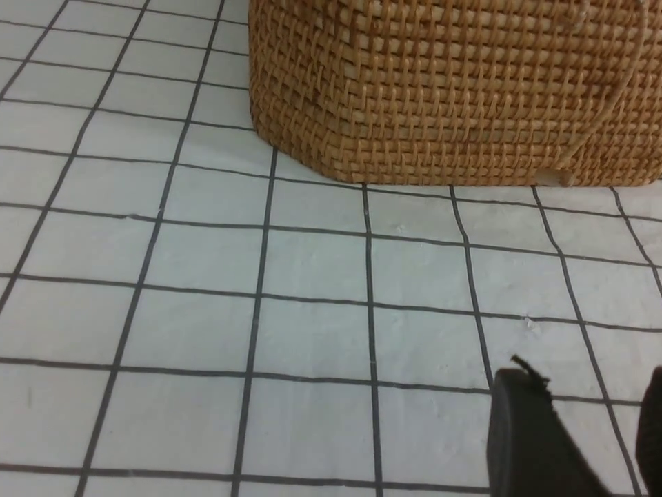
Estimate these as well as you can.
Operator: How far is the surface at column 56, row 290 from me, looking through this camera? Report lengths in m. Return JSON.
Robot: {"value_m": 0.258}
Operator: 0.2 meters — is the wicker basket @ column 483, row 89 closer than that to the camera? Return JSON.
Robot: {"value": false}
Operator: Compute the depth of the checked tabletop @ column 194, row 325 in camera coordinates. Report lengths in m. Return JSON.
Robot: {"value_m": 0.255}
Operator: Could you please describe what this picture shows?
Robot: A brown woven basket sits on a white surface with a grid of dark lines, with black gripper fingers visible at the lower right.
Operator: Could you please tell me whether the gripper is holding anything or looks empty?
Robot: It looks empty.
